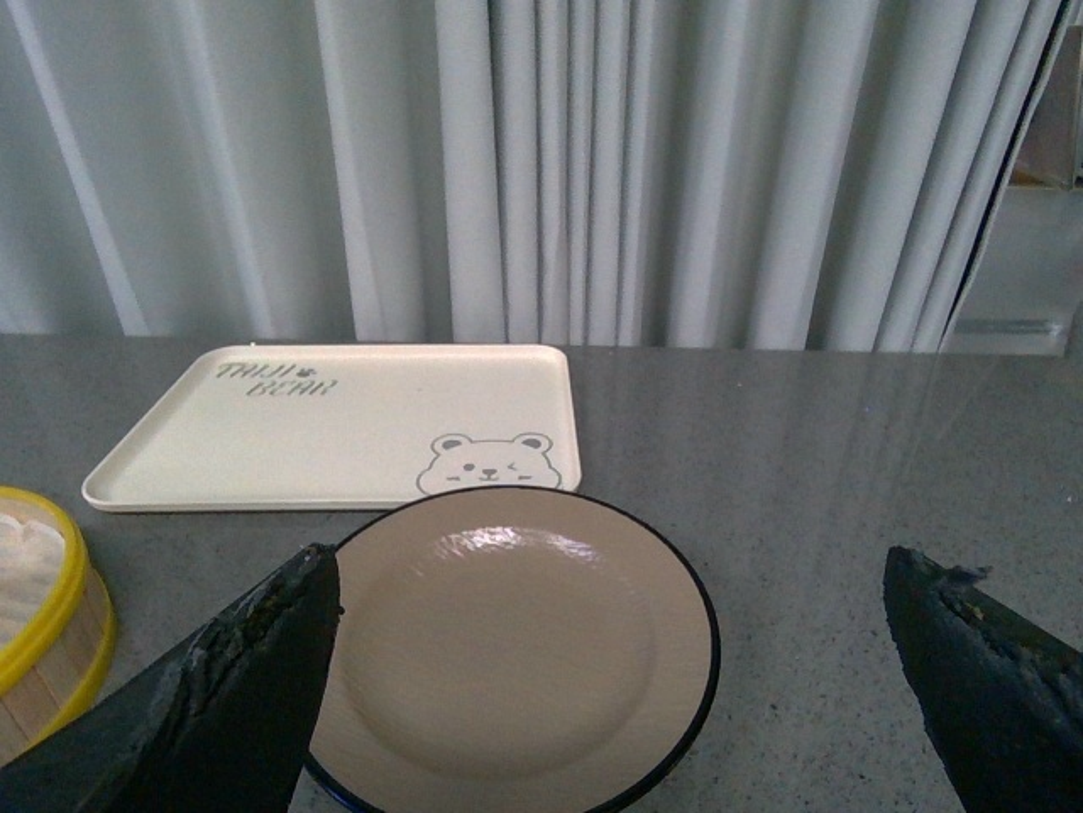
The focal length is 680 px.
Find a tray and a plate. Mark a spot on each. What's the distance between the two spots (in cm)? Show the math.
Tray: pixel (268, 427), depth ≈ 59.8 cm
Plate: pixel (525, 661), depth ≈ 36.4 cm
Gap across the image ≈ 26.4 cm
Depth gap = 59.8 − 36.4 = 23.4 cm
Straight-line distance = √(gap across the image² + depth gap²) = √(26.4² + 23.4²) = 35.3 cm
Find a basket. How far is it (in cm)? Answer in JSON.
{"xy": [54, 664], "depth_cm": 32.8}
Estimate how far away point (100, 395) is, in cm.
65.6
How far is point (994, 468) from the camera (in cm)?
55.6
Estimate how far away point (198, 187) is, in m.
0.702
